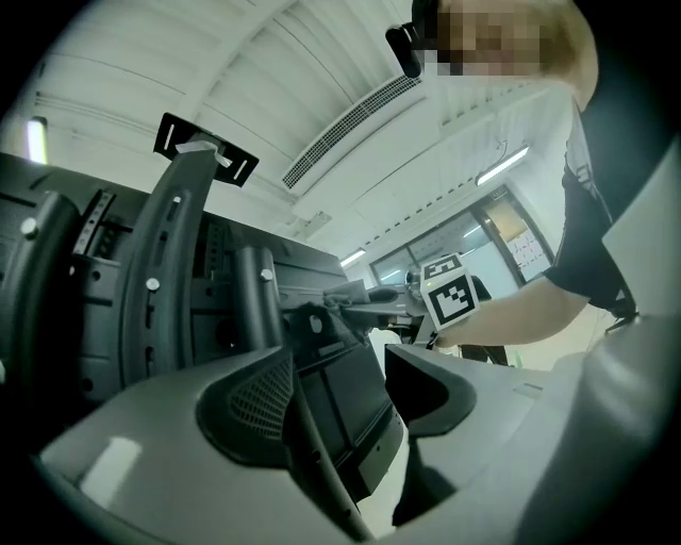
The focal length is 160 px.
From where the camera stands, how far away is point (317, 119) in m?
1.06

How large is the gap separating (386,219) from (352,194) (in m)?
1.51

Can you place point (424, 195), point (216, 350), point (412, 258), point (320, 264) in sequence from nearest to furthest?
1. point (216, 350)
2. point (320, 264)
3. point (424, 195)
4. point (412, 258)

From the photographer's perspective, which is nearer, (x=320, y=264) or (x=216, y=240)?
(x=216, y=240)

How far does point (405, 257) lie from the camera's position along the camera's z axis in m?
3.54

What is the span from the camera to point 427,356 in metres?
0.06

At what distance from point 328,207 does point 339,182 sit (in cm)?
32.6

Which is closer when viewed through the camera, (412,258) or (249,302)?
(249,302)

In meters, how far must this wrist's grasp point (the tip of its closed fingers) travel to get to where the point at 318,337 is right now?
0.15

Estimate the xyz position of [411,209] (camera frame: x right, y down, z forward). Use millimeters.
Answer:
(1360, -1148, 2846)

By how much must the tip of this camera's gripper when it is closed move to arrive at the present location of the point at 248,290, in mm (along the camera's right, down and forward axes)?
(-102, -32, 40)

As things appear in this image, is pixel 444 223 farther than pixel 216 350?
Yes

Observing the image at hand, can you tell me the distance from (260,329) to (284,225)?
67.81 inches

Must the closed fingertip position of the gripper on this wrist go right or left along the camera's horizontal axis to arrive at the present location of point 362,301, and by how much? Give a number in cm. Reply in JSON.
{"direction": "right", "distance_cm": 2.7}

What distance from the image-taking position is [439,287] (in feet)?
0.57

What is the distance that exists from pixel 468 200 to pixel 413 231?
139.2 cm

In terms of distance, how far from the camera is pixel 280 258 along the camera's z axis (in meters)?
0.40

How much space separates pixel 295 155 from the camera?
130.4 cm

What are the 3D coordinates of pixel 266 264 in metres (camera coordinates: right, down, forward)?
(-0.083, -0.005, 0.171)

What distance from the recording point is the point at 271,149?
1.16m

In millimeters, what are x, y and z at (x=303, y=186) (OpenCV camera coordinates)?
(-336, -750, 1359)

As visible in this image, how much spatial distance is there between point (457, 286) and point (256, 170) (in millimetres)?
1743

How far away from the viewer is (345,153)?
1192 mm

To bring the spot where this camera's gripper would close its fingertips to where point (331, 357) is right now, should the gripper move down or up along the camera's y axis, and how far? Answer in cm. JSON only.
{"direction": "down", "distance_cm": 9.0}

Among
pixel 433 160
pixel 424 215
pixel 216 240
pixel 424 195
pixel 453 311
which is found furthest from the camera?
pixel 424 215

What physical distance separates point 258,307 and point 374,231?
324.2 centimetres

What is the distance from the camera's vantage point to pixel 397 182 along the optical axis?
6.777 ft
